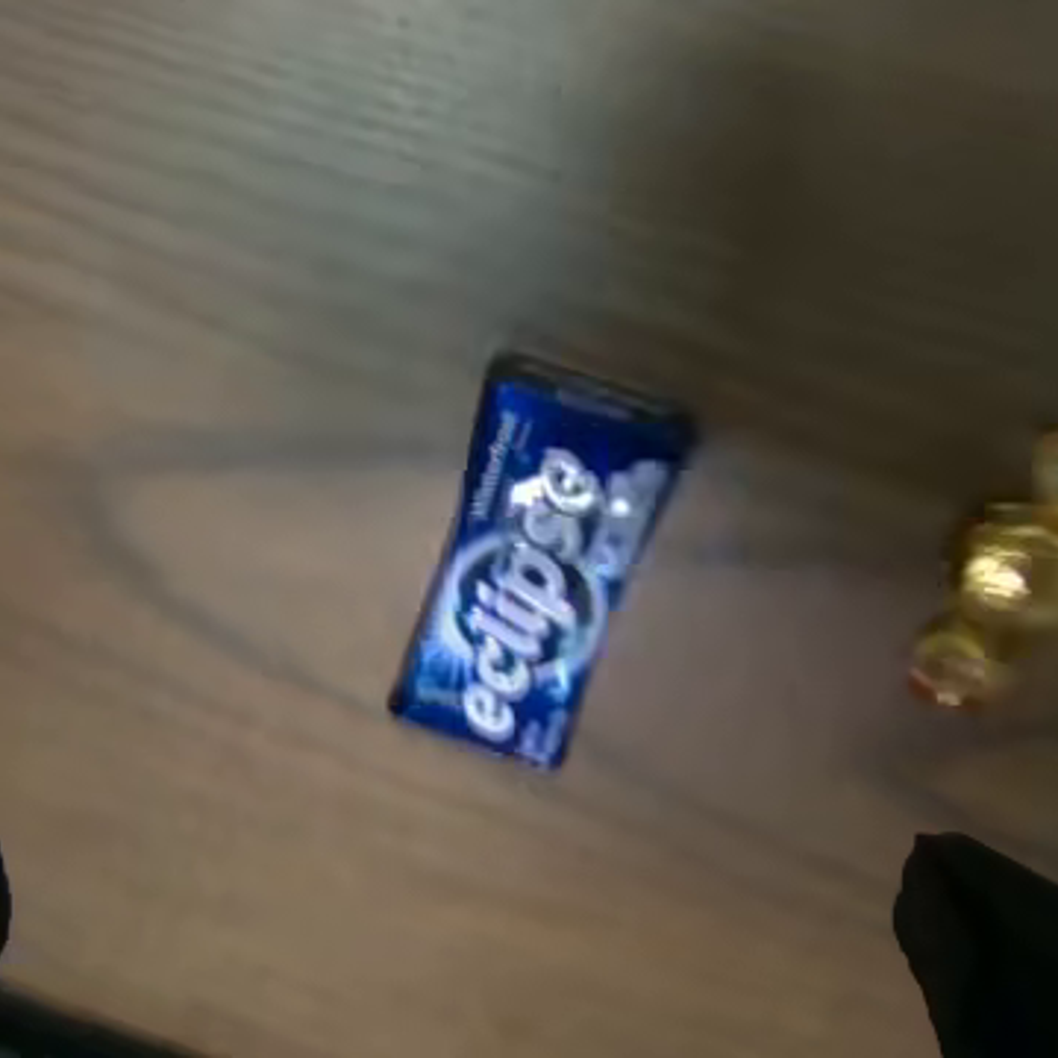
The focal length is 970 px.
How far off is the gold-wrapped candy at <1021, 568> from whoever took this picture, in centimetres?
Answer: ~17.4 centimetres
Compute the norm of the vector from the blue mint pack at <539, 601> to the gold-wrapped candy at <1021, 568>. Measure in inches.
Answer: ~3.5 inches
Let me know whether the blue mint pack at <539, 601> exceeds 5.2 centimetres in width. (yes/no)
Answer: no
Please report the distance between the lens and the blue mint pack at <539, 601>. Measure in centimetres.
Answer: ~19.7 centimetres
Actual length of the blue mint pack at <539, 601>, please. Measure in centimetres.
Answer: ~8.2 centimetres
